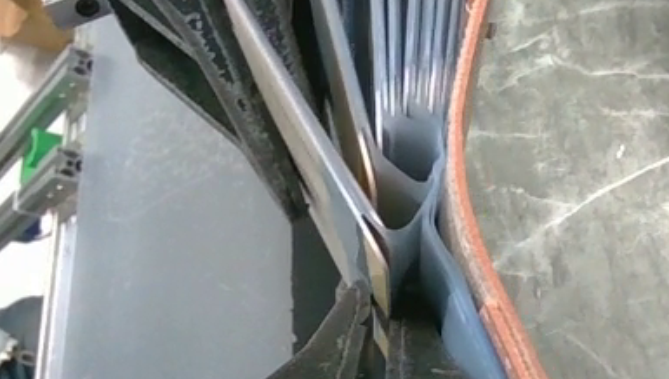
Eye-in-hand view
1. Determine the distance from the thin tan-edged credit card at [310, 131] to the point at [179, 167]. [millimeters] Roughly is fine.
474 millimeters.
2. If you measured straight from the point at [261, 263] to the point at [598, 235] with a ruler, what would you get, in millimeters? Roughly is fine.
240 millimeters.
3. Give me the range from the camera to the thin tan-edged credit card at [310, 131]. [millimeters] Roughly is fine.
141 millimeters.
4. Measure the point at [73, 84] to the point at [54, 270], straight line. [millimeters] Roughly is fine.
205 millimeters.
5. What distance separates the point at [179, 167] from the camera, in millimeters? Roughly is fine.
601 millimeters.
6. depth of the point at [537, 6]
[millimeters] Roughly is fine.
333 millimeters.
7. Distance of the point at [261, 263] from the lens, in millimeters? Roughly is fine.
469 millimeters.
